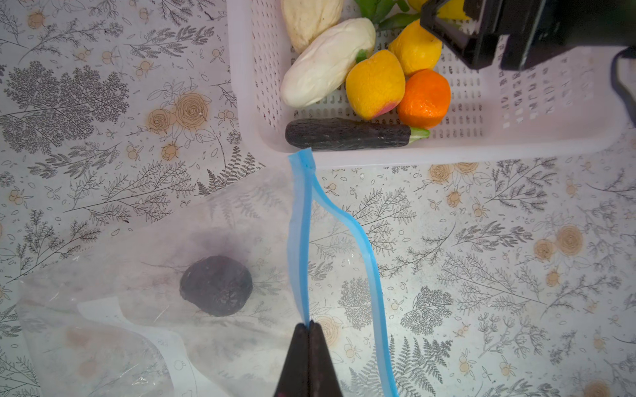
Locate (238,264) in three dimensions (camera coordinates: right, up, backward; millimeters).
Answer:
(-90, -66, -284)

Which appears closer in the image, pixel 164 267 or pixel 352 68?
pixel 352 68

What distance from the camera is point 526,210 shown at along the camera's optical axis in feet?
1.007

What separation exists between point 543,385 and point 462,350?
0.123 meters

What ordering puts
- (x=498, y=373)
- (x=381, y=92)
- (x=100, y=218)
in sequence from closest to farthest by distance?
(x=381, y=92) < (x=100, y=218) < (x=498, y=373)

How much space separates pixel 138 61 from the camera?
0.282 m

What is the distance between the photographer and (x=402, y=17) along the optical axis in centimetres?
27.7

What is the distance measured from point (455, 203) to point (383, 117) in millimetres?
146

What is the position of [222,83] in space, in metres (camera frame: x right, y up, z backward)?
(-0.111, 0.151, -0.288)

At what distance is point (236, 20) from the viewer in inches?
7.29

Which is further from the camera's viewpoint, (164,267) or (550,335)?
(550,335)

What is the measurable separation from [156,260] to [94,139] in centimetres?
16.1

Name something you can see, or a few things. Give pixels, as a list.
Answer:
- clear zip-top bag [137,275]
- blue zipper [299,241]

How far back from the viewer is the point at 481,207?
30.4 cm

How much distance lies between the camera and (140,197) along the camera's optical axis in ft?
0.915

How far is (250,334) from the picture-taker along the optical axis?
0.283 metres

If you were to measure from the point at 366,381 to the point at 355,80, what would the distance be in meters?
0.346

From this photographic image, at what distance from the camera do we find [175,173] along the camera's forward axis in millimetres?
282
